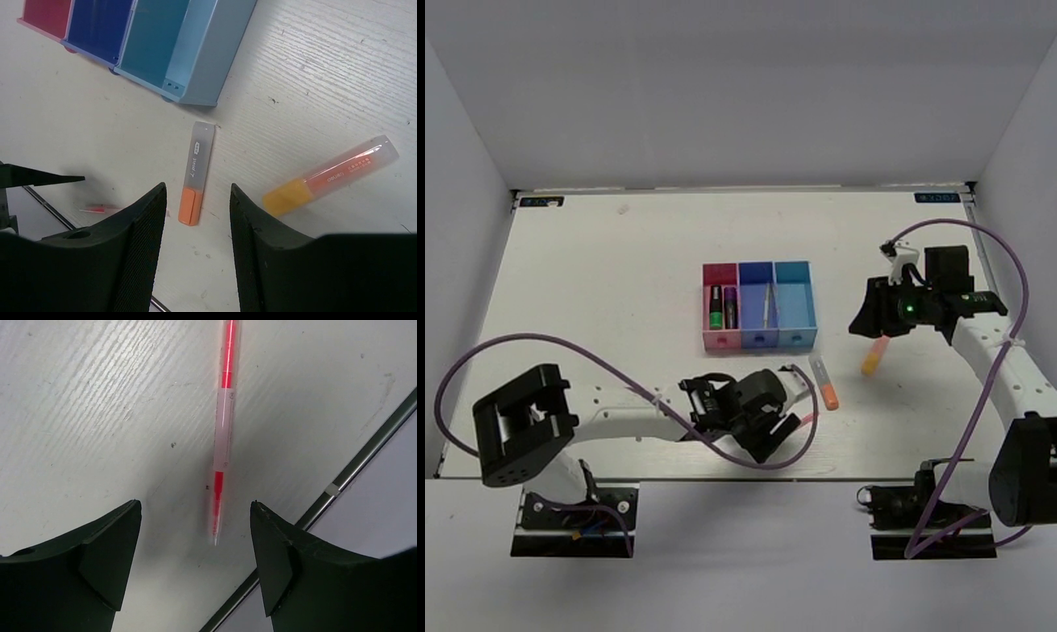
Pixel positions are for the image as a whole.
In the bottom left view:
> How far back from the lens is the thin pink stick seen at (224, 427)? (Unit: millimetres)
Roughly 156 mm from the viewpoint.
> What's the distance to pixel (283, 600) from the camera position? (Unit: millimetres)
About 86 mm.
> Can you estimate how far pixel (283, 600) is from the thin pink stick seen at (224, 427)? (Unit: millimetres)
That's roughly 101 mm.
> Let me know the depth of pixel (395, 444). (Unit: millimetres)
That's 164 mm.
